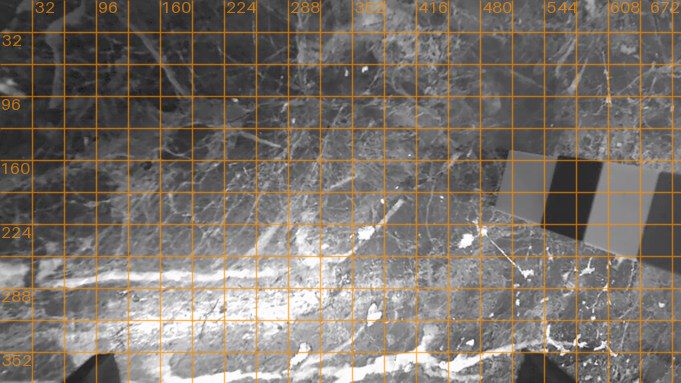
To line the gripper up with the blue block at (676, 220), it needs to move 0.123m to the right.
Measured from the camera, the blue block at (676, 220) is 0.136m away.
